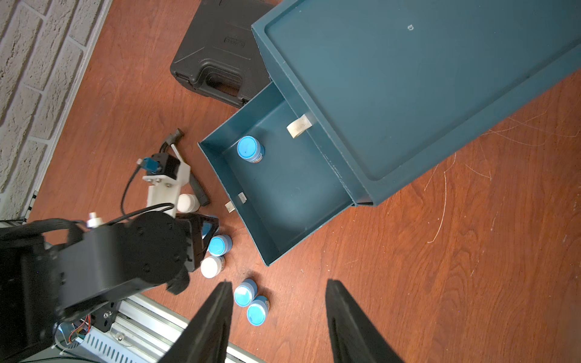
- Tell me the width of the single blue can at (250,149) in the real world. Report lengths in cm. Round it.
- 4 centimeters, roughly.
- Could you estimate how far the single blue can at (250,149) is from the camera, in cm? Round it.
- Estimated at 31 centimeters.
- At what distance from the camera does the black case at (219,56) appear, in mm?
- The camera is 374 millimeters from the black case at (219,56).
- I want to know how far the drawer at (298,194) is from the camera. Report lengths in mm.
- Depth: 330 millimeters.
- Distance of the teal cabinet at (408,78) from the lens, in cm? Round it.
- Close to 16 centimeters.
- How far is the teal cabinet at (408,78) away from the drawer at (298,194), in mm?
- Close to 210 millimeters.
